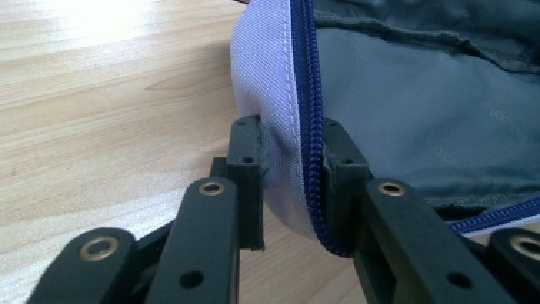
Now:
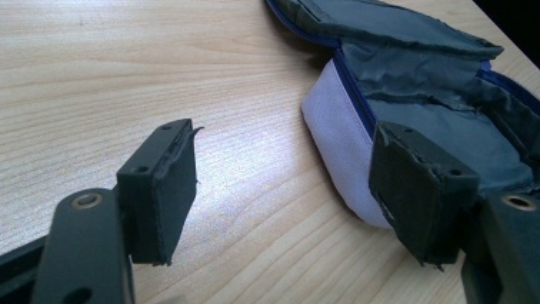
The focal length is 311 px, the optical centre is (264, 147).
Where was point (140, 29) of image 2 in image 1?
[84, 163]
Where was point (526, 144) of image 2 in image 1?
out of view
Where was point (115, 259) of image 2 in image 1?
on the gripper
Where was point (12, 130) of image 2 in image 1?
out of view
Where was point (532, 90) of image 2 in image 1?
out of view
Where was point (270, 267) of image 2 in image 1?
out of view
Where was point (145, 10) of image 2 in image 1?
[91, 135]
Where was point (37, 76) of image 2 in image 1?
out of view
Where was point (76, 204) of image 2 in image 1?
on the gripper
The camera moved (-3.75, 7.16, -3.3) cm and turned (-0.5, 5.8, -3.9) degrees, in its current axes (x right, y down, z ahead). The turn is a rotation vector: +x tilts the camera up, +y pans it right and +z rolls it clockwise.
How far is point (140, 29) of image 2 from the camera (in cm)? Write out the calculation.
Same point in image 1: (84, 163)
Lens distortion: small
Without the rotation = (84, 163) rotated by (0.5, -5.8, 3.9) degrees = (39, 147)
Shift in y = 147 - 29 = 118 px
Pixels from centre = 147 - 147 = 0 px
Depth = (focal length × move down - pixels from centre × move ahead) / shift = (311 × 7.16 - 0 × (-3.3)) / 118 = (2226.76 - 0) / 118 = 2226.76 / 118 = 18.9 cm
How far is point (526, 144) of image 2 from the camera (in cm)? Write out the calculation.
Same point in image 1: out of view, so can't triangulate
Depth ≈ 27.3 cm
